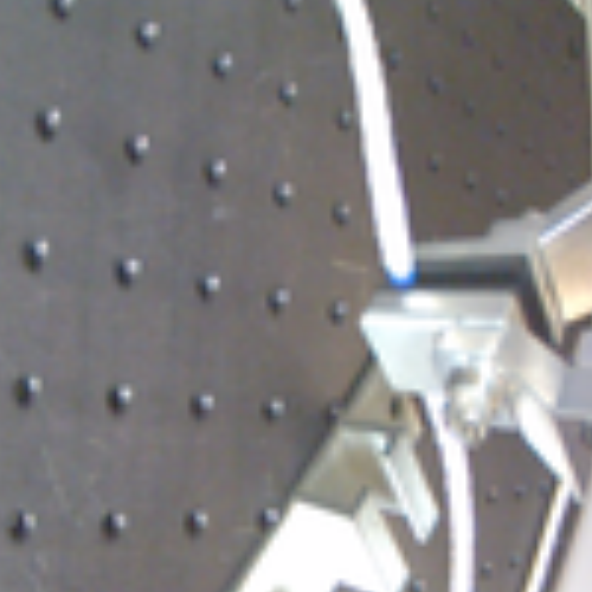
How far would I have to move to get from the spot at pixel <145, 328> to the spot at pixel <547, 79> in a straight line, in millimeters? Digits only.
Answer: 245
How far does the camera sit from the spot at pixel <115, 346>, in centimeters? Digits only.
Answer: 15.1
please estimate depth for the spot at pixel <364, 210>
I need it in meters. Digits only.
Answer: 0.209
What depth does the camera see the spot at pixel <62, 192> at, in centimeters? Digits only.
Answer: 14.3
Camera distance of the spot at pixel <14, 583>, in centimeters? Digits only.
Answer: 13.1
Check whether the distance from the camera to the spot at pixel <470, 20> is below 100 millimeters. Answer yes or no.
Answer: no
